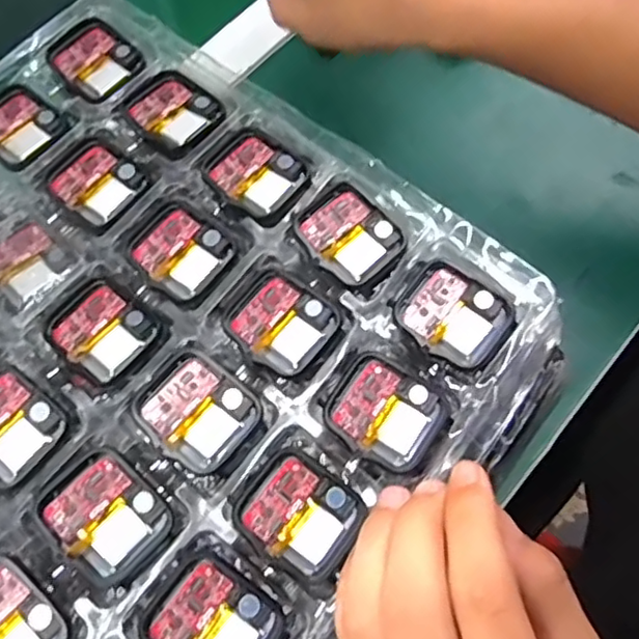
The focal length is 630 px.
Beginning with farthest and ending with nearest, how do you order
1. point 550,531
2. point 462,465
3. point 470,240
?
1. point 550,531
2. point 470,240
3. point 462,465

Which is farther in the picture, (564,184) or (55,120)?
(564,184)

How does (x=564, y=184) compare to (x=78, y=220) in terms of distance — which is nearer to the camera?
(x=78, y=220)

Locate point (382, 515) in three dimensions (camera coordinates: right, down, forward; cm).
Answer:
(2.2, 6.9, 22.0)

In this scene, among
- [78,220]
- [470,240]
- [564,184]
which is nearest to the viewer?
[470,240]

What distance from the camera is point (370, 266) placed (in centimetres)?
26.8

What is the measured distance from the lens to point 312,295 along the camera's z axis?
0.861ft

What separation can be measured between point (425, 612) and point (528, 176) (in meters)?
0.298

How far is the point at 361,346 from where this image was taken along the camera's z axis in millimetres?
261

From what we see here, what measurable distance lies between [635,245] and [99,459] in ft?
1.089

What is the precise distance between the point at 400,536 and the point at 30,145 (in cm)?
24.8

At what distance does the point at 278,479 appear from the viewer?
23.5cm

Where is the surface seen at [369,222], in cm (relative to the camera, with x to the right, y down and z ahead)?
(2.2, -4.2, 27.1)

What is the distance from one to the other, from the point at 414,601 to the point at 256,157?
19.9cm

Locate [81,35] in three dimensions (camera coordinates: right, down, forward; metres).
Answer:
(-0.120, -0.144, 0.324)

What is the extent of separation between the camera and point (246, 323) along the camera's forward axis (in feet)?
0.860

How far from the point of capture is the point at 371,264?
268 millimetres

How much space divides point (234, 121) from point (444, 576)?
0.220m

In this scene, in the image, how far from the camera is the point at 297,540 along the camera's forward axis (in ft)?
0.760

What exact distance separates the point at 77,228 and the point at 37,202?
2.3 centimetres

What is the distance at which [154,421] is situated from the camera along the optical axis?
0.242 m

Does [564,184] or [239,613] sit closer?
[239,613]

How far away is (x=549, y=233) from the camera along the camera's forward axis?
1.333 ft
